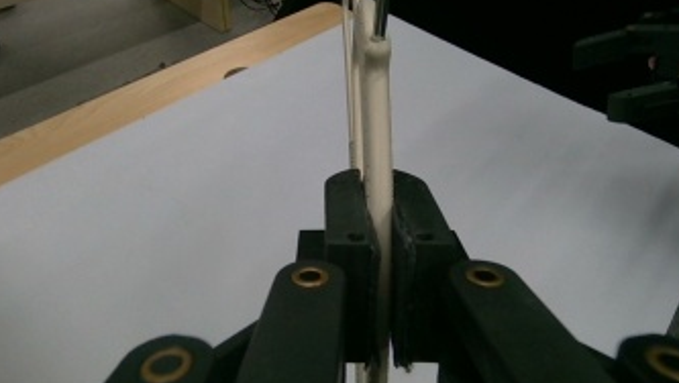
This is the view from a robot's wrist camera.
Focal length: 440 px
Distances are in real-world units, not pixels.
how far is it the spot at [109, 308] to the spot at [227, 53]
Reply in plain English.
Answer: ~0.389 m
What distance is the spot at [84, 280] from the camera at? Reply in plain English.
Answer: 0.343 m from the camera.
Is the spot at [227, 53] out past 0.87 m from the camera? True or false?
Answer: False
